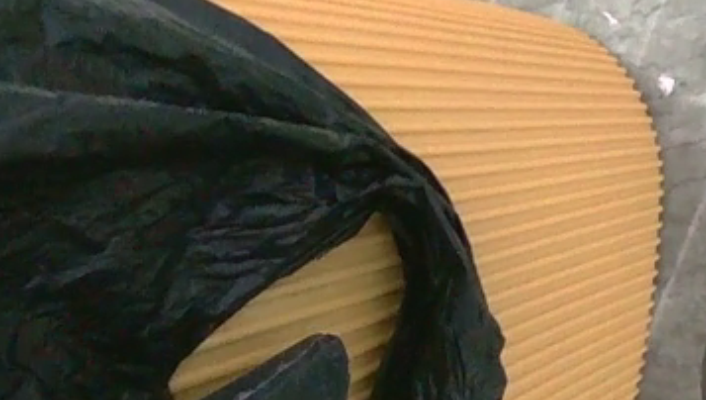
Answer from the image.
At what distance from the camera does the surface at <52, 385> appear? -> 0.124 m.
Which is closer to where the photo was taken from, the surface at <208, 325> or the surface at <497, 125>? -> The surface at <208, 325>.
Give me the range from the camera to the surface at <10, 8>. -> 0.129 m.
The surface at <443, 131> — depth? -> 0.197 m.
How far apart, point to point, are the surface at <173, 298> and the surface at <10, 8>? -> 0.044 m.
how far apart the surface at <52, 385> and the surface at <497, 125> -> 0.123 m.
Distance of the surface at <173, 298> from the lens? -> 0.133 m.
From where this photo was taken, how far away is the surface at <36, 105>? -> 0.123 m.
